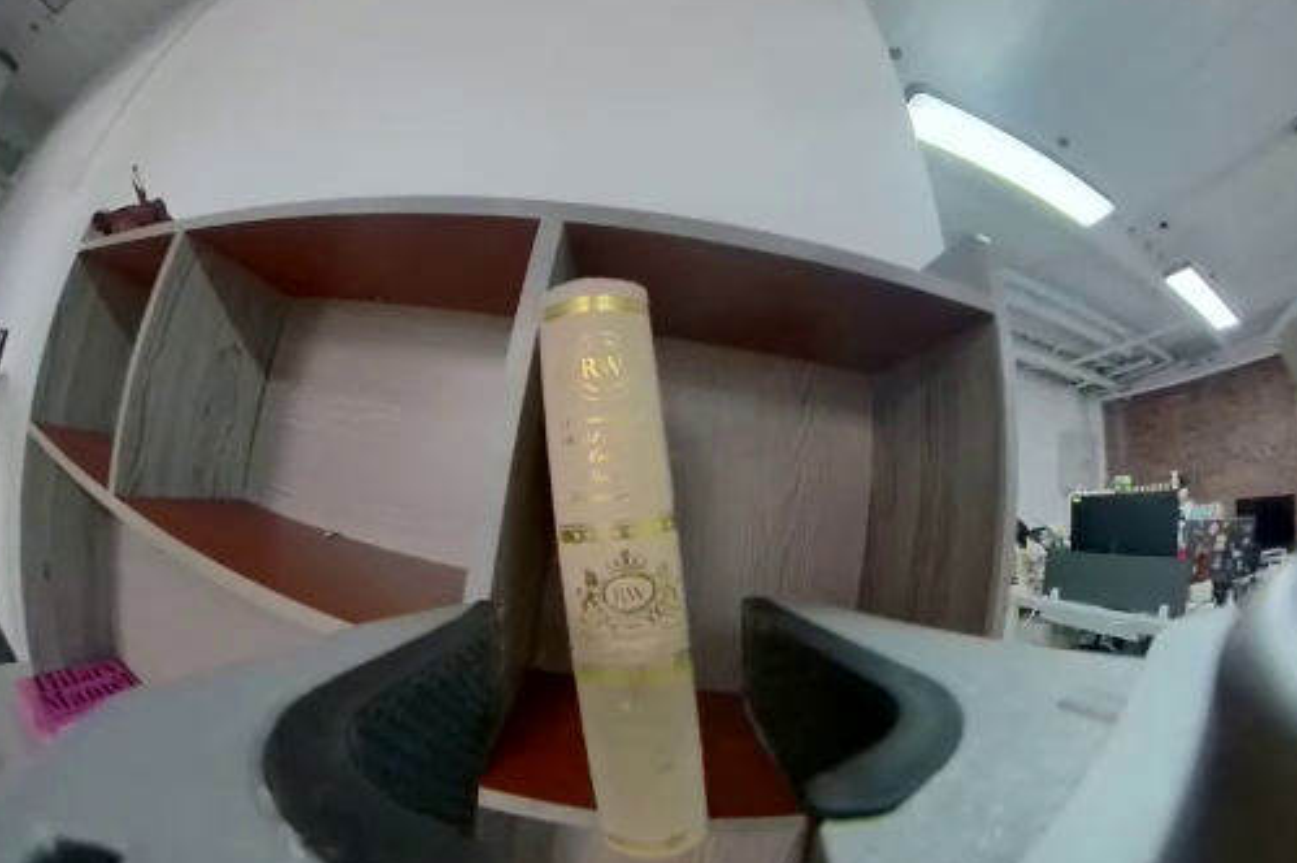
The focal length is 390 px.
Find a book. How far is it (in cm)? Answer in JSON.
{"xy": [617, 539], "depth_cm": 12.5}
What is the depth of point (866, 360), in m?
0.273
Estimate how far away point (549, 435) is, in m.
0.138
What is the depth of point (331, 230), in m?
0.198
